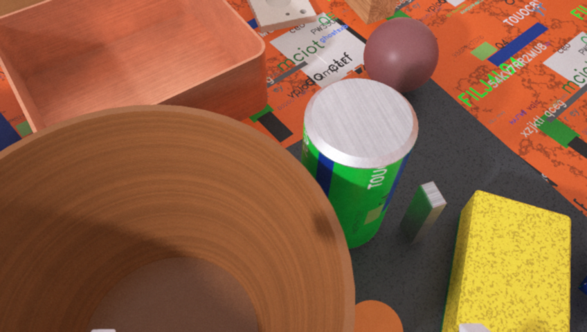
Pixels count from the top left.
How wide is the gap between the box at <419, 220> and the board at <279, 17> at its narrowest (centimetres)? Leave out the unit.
24.6
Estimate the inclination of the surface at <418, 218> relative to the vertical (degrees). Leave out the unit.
0
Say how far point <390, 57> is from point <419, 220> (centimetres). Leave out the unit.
14.5
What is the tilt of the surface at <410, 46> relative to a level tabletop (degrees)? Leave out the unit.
35
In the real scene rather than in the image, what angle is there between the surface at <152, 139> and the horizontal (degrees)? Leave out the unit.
71
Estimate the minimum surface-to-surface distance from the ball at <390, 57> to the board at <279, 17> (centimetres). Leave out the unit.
8.2
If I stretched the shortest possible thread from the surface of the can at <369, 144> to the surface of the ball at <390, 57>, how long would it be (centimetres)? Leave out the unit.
8.9
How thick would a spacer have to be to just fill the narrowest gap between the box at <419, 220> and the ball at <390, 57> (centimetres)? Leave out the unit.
11.7
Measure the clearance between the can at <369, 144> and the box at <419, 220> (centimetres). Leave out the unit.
1.5
